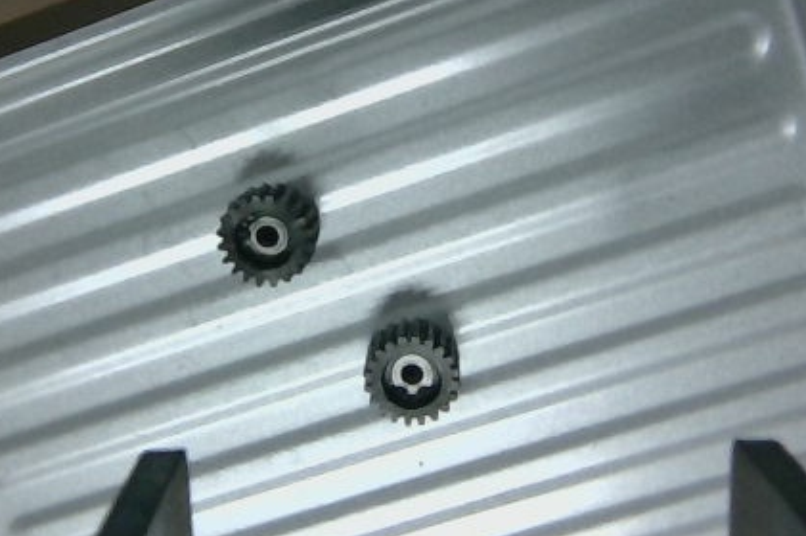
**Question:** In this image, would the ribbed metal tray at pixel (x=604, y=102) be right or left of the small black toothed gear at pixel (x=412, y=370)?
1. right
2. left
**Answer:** 1. right

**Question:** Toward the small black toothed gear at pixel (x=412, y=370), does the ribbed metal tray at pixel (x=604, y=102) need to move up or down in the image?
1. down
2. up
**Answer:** 1. down

